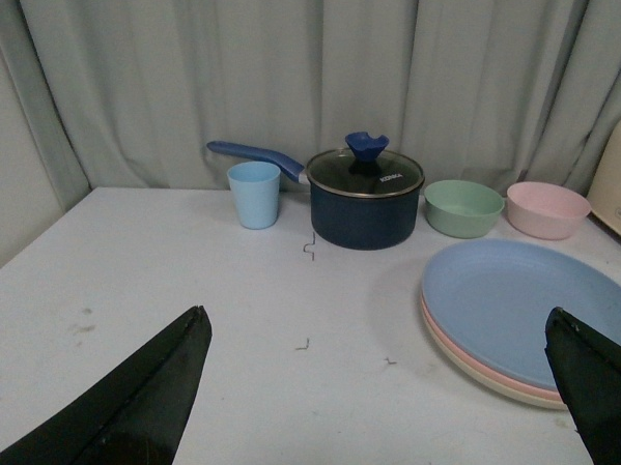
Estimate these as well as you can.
### How much reach is still needed along the approach axis to get level with the blue plate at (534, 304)?
11.3 in

### How big is the sideways gap from the hand to the blue plate, and which way?
8.9 in right

